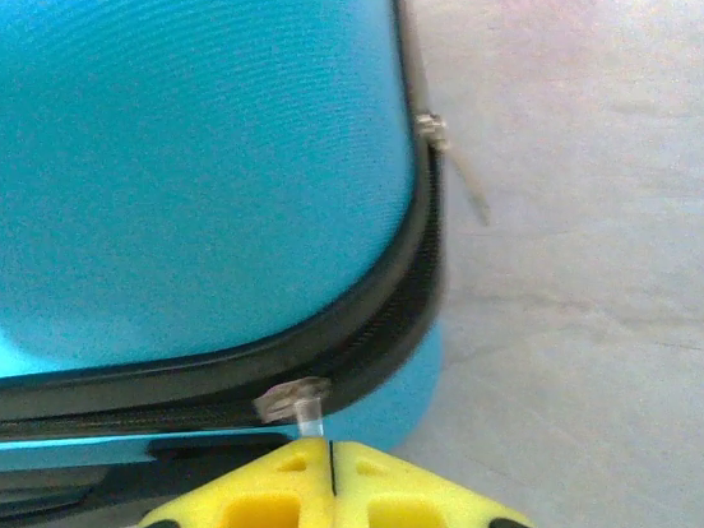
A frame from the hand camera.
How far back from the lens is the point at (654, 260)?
0.236 meters
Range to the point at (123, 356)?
0.097 meters
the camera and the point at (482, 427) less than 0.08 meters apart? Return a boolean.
false
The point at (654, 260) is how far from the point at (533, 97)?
0.148 meters
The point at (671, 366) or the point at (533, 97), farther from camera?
the point at (533, 97)
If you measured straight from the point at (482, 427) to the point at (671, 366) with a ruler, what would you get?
0.078 meters
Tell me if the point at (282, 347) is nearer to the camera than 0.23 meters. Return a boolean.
true
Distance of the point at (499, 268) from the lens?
0.251 meters
